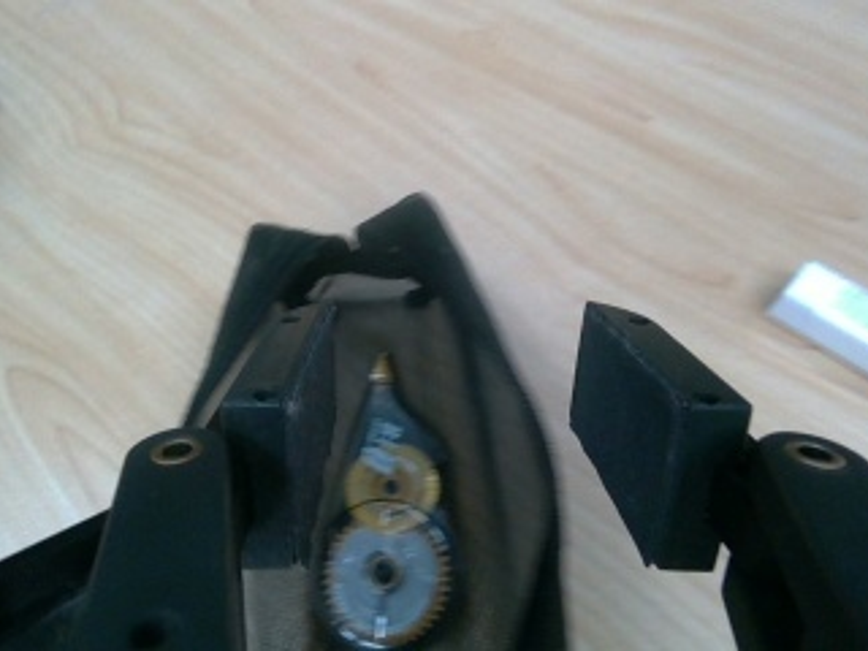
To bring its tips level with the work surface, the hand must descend 4 inches.
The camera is 9 inches above the work surface.
